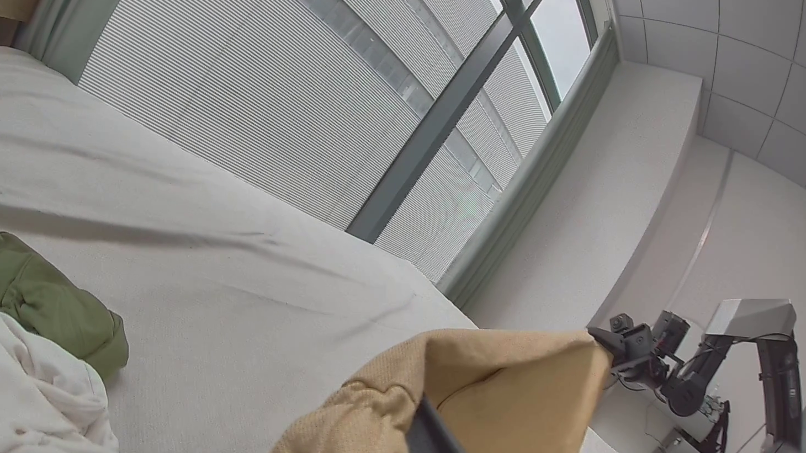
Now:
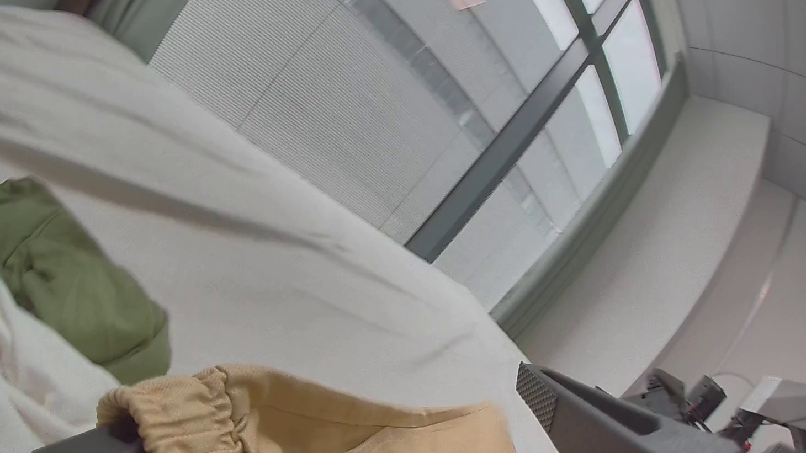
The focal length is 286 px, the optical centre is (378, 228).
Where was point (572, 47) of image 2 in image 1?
[498, 21]
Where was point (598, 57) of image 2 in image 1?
[524, 29]
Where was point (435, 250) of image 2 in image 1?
[375, 230]
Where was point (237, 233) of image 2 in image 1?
[172, 245]
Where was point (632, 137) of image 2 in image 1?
[563, 102]
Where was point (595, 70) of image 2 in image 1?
[520, 41]
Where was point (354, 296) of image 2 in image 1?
[282, 285]
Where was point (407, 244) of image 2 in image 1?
[349, 227]
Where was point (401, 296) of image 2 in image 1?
[333, 279]
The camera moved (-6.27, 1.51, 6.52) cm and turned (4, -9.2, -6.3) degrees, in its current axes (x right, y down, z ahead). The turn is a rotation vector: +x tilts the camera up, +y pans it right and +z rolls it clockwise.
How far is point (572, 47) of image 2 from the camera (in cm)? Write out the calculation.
Match in image 1: (498, 21)
Lens distortion: too large to triangulate
Depth ≈ 122.8 cm
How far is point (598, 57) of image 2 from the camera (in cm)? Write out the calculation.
Match in image 1: (524, 29)
Lens distortion: too large to triangulate
Depth ≈ 126.5 cm
